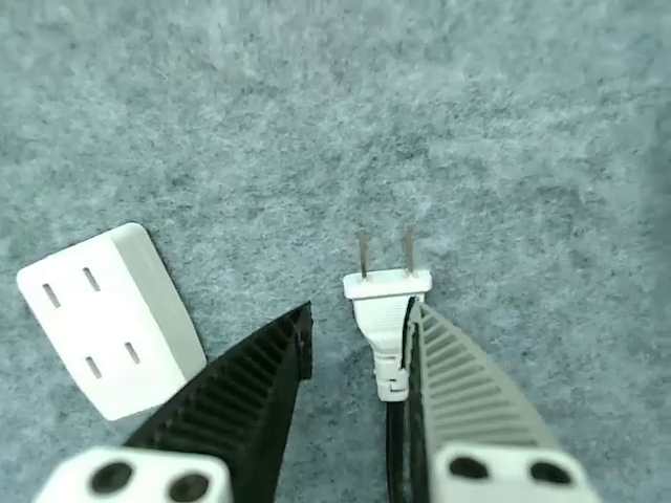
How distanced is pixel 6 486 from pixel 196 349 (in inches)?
3.52

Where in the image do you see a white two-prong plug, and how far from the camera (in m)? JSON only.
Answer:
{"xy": [386, 293], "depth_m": 0.134}

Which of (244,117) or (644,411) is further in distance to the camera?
(644,411)

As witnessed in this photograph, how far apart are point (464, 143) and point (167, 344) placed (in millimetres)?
97

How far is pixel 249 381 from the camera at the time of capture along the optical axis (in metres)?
0.099

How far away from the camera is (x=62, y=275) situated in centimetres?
12.2

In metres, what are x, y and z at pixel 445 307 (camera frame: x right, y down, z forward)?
(0.033, 0.017, 0.142)

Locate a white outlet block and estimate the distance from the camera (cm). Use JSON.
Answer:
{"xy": [110, 313], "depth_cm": 12.3}

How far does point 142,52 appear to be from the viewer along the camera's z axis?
12.3 cm

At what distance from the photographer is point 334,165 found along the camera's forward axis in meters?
0.130

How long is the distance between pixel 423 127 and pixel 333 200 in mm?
31

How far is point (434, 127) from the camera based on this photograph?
127mm

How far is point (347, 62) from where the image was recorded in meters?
0.123

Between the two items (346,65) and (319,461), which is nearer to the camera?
(346,65)

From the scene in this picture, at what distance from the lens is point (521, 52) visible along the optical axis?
4.83 inches

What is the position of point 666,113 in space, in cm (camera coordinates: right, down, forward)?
(8.8, -3.7, 12.6)

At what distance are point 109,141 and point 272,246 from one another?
0.170 ft

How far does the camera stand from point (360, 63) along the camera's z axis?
4.85 inches
